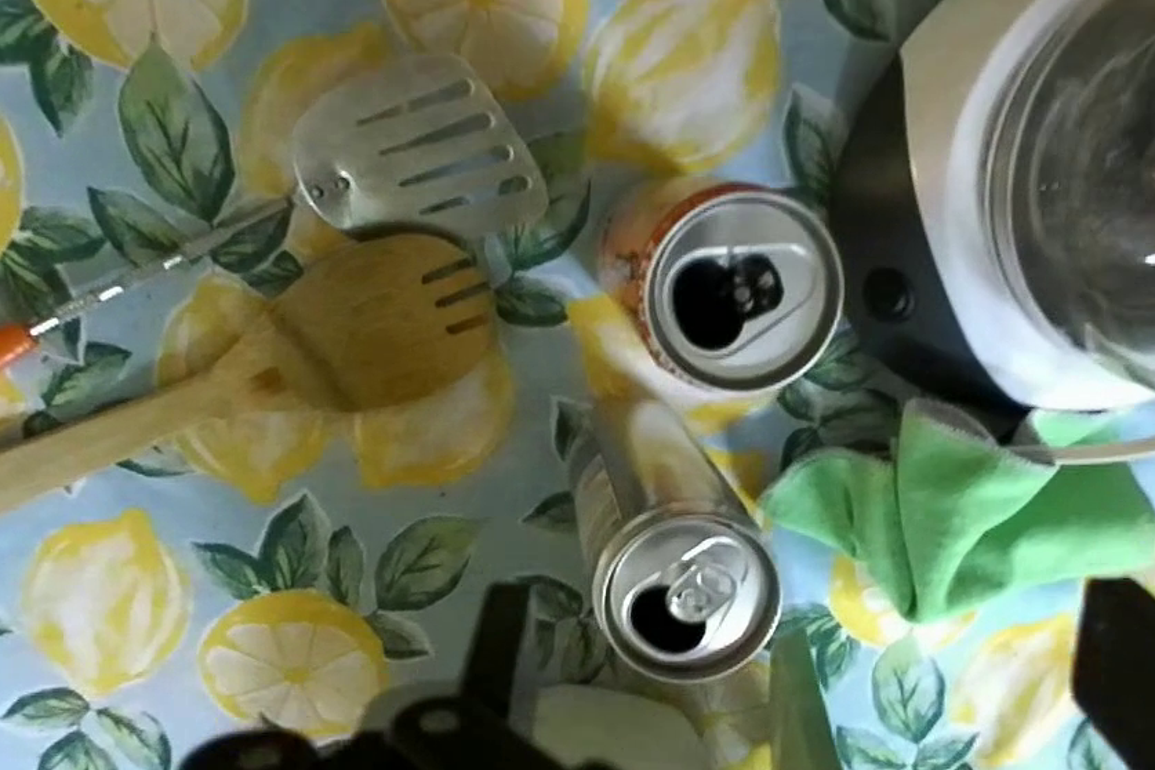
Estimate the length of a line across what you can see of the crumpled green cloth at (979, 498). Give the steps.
Actual size ≈ 14.0 cm
Opposite edges: (814, 538), (1119, 466)
Apparent size = √((1119 - 814)² + (538 - 466)²) = 313 px
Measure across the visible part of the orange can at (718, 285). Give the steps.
Actual size ≈ 5.4 cm
Opposite edges: (703, 388), (735, 182)
Apparent size = √((735 - 703)² + (388 - 182)²) = 208 px
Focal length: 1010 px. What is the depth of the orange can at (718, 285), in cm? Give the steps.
Distance = focal length × actual size / apparent size = 1010 × 5.4 / 208 = 26.2 cm
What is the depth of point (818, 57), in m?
0.39
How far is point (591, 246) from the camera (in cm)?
40.7
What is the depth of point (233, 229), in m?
0.39
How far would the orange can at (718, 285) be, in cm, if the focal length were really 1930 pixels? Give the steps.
Distance = focal length × actual size / apparent size = 1930 × 5.4 / 208 = 50.1 cm
